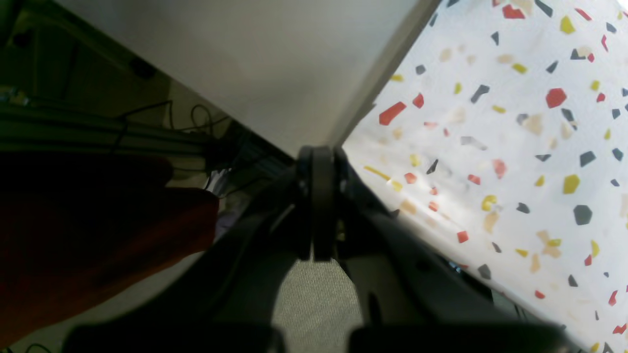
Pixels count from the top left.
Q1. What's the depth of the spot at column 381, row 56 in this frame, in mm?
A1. 197mm

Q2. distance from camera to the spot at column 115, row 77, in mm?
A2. 1119mm

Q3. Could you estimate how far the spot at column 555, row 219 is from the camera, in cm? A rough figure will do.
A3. 19cm

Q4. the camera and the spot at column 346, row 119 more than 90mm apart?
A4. yes

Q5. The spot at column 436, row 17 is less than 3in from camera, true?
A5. no

